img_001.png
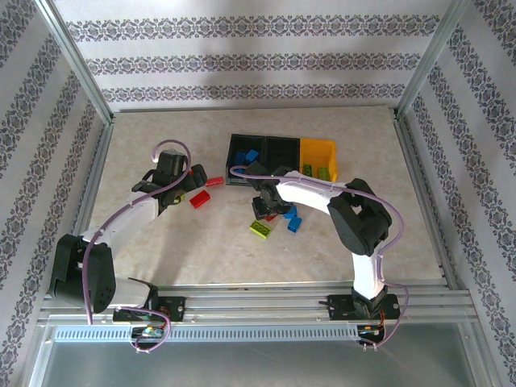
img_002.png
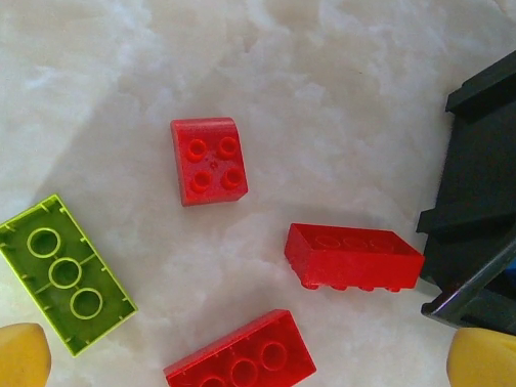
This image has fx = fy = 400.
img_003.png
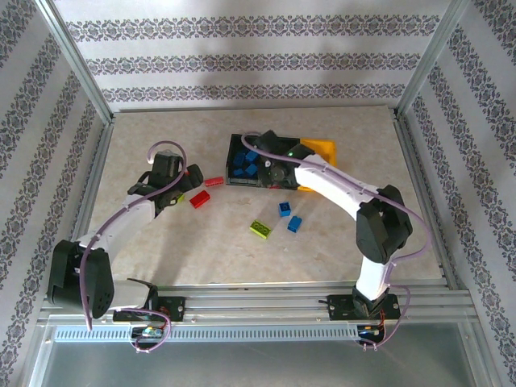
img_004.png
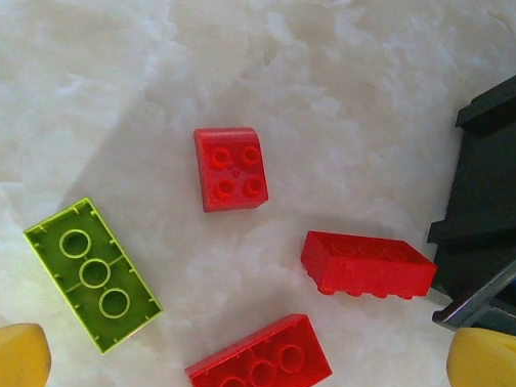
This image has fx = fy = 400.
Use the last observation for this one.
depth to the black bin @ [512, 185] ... 22.3 cm
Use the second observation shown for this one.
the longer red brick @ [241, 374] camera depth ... 18.2 cm
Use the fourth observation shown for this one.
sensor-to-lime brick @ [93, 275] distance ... 18.1 cm
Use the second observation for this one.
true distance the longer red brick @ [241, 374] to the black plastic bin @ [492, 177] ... 16.6 cm
